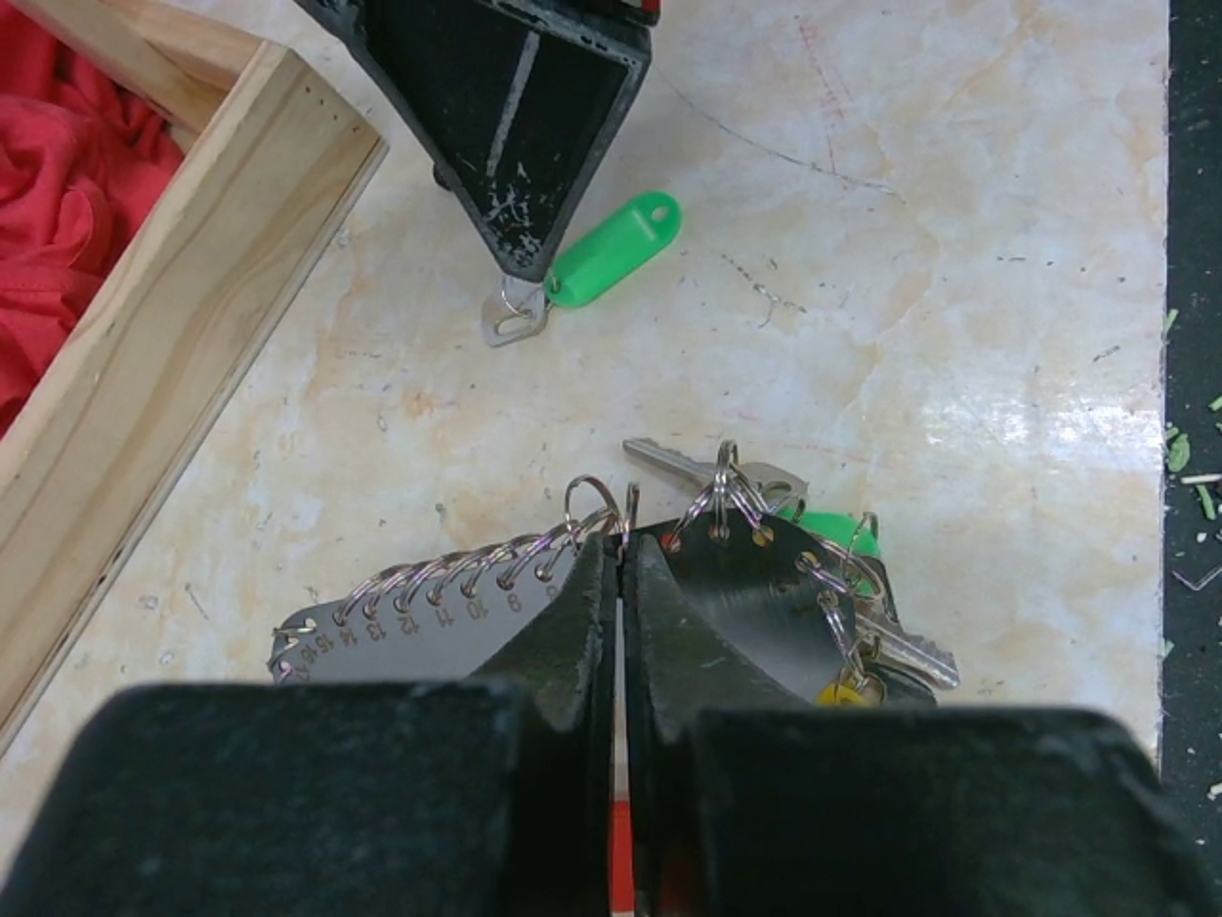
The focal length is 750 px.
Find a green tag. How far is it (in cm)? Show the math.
Position in the image: (642, 228)
Endpoints: (548, 298), (677, 202)
Size in the image = √((677 - 548)² + (298 - 202)²) = 161 px
True size ≈ 4.9 cm
Depth = focal length · true size / size in the image = 750 · 4.9 / 161 = 22.8 cm
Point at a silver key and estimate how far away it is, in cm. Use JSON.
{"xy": [909, 650], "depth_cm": 15.1}
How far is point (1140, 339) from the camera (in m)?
0.168
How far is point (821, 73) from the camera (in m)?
0.222
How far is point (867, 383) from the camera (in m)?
0.190
